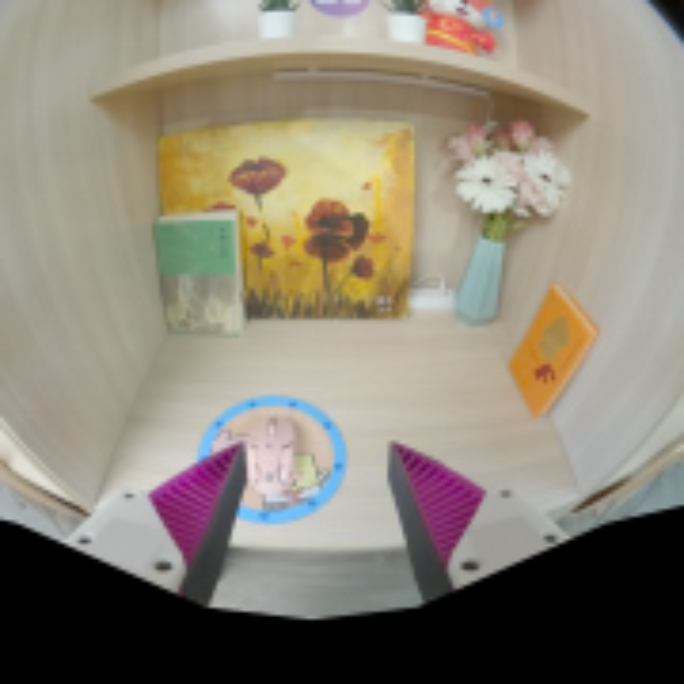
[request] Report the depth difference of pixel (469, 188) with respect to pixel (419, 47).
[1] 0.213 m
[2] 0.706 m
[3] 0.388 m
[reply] [1]
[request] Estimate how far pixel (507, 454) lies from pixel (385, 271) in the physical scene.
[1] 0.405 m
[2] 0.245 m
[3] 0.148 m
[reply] [1]
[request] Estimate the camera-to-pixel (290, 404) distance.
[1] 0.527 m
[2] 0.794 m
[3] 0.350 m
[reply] [1]
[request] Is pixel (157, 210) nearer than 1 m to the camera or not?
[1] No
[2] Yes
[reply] [2]
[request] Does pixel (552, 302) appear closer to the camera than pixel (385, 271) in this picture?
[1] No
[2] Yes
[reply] [2]
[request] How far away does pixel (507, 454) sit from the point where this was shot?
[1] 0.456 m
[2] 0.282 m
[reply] [1]
